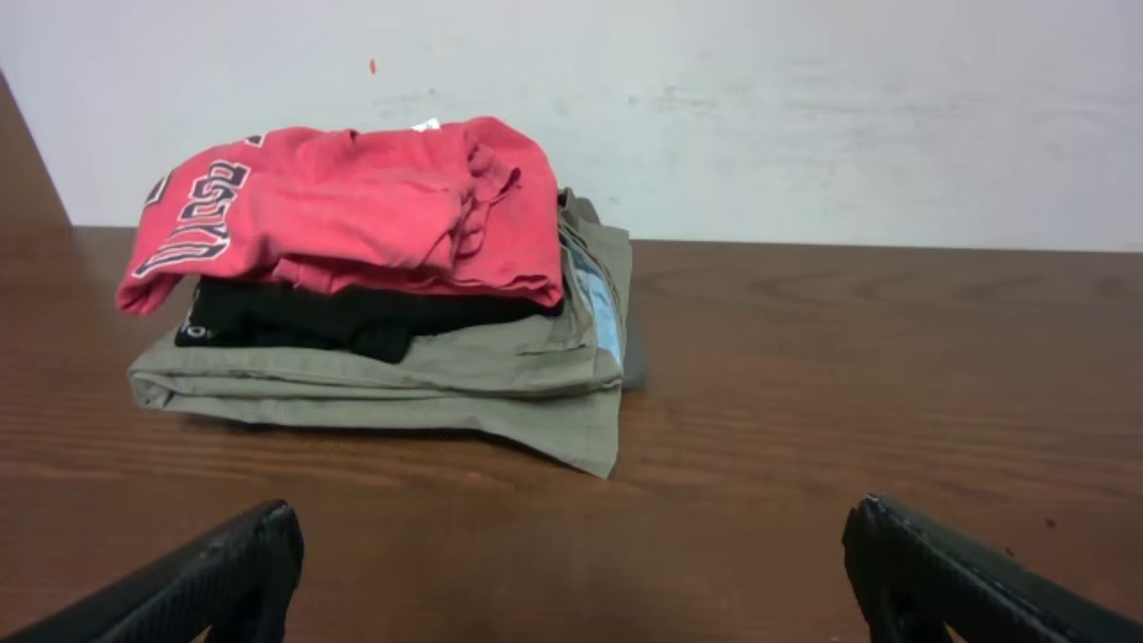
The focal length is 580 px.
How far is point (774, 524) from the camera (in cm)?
30.3
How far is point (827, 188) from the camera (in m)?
0.582
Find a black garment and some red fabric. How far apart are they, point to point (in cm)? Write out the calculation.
Black garment: at (367, 322), depth ≈ 33.4 cm
Red fabric: at (411, 211), depth ≈ 33.4 cm
Difference across the image ≈ 6.9 cm
Depth difference = 33.4 - 33.4 = 0.0 cm
Total distance = sqrt(difference across the image^2 + depth difference^2) = sqrt(6.9^2 + 0.0^2) = 6.9 cm
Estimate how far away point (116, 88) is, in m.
0.546
